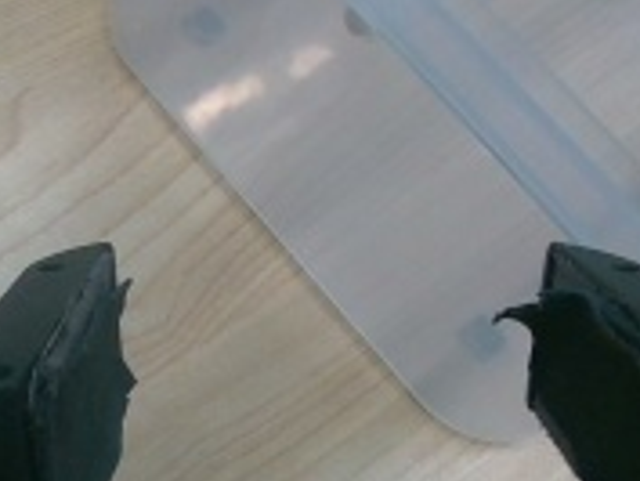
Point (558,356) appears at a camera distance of 10 centimeters.
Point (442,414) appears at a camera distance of 20 centimeters.
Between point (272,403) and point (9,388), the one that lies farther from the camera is point (272,403).
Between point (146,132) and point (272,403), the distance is 8 centimeters.
